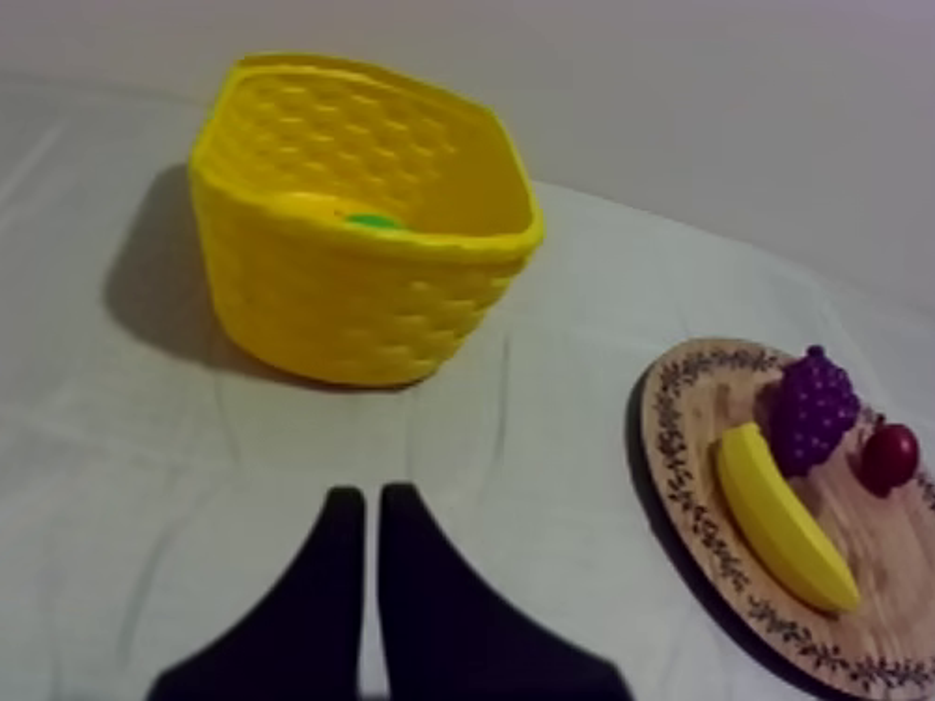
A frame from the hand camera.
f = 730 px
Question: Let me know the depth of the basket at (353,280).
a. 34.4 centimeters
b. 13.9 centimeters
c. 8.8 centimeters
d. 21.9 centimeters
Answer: a. 34.4 centimeters

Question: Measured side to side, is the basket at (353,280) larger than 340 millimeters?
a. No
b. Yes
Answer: a. No

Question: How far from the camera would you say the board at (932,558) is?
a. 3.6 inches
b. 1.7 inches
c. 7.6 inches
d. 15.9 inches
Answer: d. 15.9 inches

